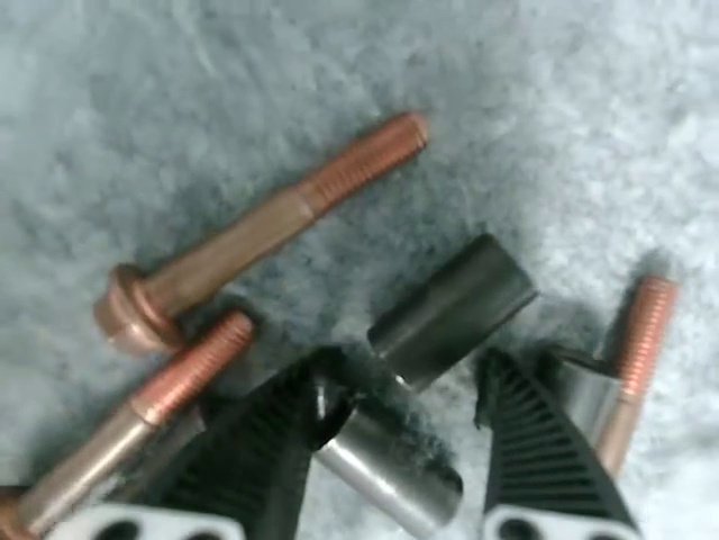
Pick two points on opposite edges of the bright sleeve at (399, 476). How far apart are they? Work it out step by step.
Actual size ≈ 3.3 cm
Opposite edges: (340, 429), (452, 518)
Apparent size = √((452 − 340)² + (518 − 429)²) = 143 px
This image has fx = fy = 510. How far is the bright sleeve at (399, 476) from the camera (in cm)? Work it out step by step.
Depth = focal length × actual size / apparent size = 510 × 3.3 / 143 = 11.8 cm
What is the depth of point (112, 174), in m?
0.097
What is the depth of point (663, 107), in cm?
10.3
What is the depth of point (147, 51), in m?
0.091
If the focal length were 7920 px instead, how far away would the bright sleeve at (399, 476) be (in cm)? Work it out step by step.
Depth = focal length × actual size / apparent size = 7920 × 3.3 / 143 = 182.8 cm
